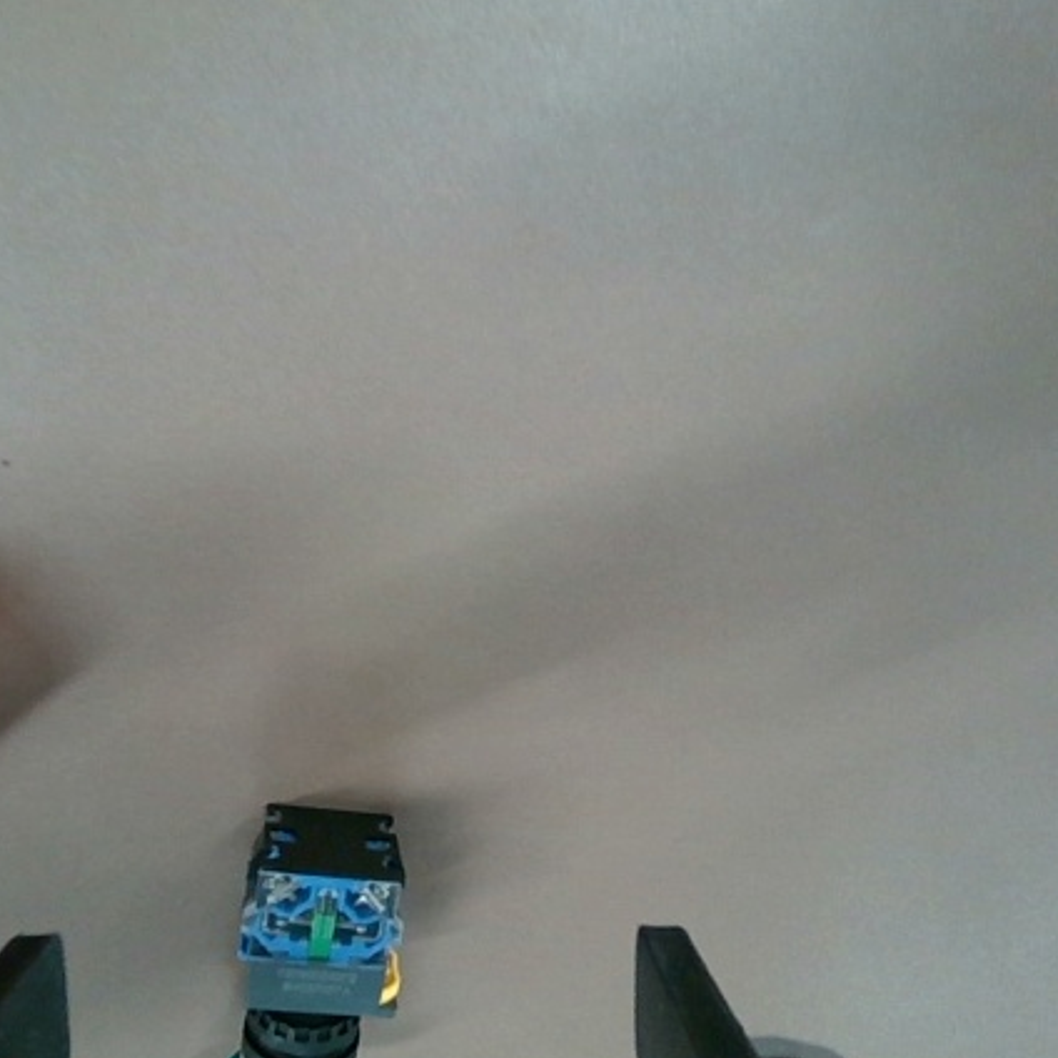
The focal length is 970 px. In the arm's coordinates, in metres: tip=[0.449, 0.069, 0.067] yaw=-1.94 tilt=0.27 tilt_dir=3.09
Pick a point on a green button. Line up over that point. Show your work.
Green button: pixel (315, 979)
Going straight down, the gripper lands at: (346, 741)
Gap right in the image: about -0.010 m
Gap up in the image: about -0.046 m
Image right, in the arm's axes = (cos(yaw), sin(yaw)) = (cos(-1.94), sin(-1.94)) = (-0.361, -0.933)
Image up, in the arm's axes = (-sin(yaw), cos(yaw)) = (0.933, -0.361)
Move = gap right * image right + gap up * image up = -0.010 * (-0.361, -0.933) + (-0.046) * (0.933, -0.361) = (-0.039, 0.026) m
New position = tip + move = (0.449, 0.069) + (-0.039, 0.026) = (0.410, 0.095) m
Distance to move = sqrt((-0.039)^2 + 0.026^2) = 0.047 m
Lined up before the move (within 0.02 m)? 0.047 >= 0.02, so no
